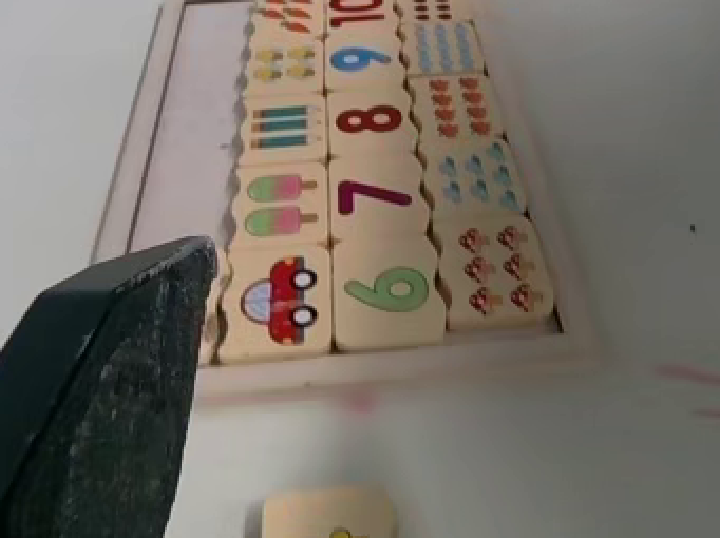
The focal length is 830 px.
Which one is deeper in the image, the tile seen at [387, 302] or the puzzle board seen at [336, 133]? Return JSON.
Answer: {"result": "puzzle board"}
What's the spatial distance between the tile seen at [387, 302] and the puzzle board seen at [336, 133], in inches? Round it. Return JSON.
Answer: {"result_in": 3}
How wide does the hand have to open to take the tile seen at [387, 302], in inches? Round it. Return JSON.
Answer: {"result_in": 1}
